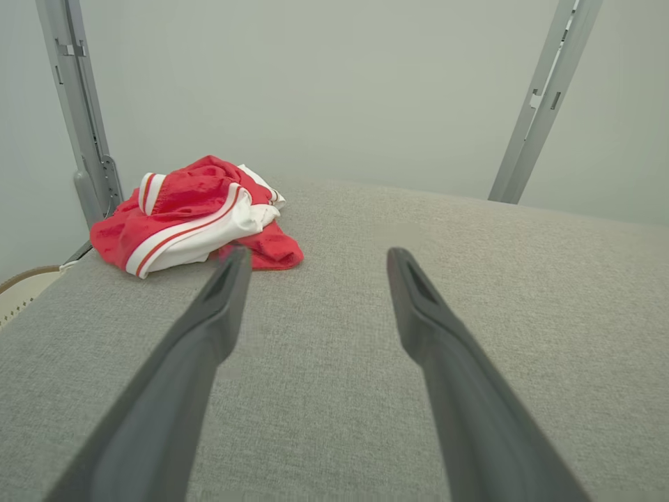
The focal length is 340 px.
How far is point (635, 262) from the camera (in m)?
0.370
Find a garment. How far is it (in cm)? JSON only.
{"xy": [190, 215], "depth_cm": 30.3}
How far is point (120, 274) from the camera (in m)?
0.313
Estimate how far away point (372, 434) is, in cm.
20.7
